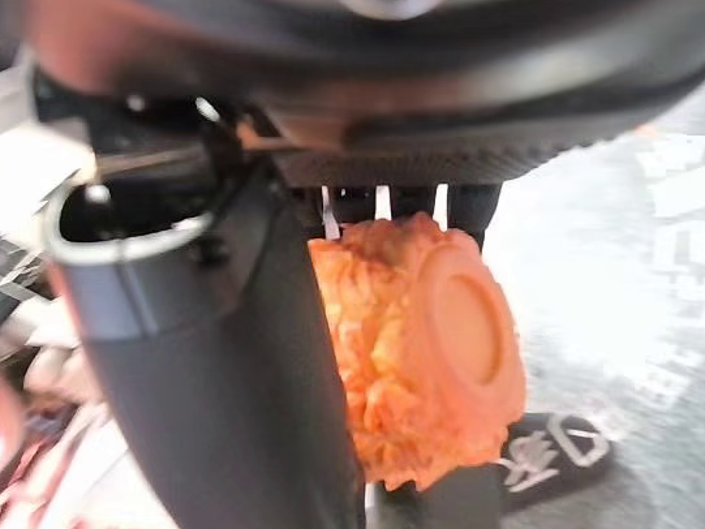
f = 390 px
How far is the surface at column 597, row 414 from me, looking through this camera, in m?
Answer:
0.126 m
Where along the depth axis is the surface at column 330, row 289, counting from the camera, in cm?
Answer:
10.1 cm
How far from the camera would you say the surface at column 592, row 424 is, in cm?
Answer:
12.5 cm
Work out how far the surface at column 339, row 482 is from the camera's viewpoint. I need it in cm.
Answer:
7.1 cm
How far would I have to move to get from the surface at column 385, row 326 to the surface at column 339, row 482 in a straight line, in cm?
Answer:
3.5 cm
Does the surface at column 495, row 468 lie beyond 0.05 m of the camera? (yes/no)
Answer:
yes
